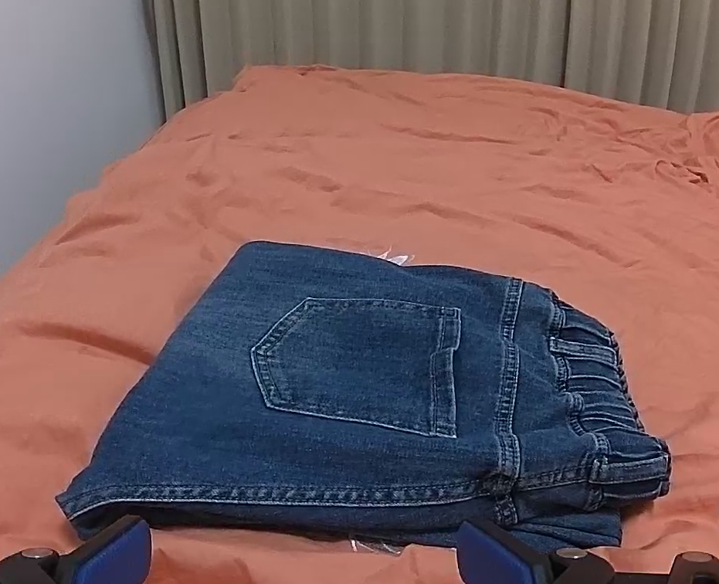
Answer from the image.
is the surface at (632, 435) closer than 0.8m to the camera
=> yes
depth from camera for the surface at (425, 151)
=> 0.89m
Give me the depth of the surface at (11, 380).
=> 0.42m
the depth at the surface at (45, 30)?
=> 1.21m
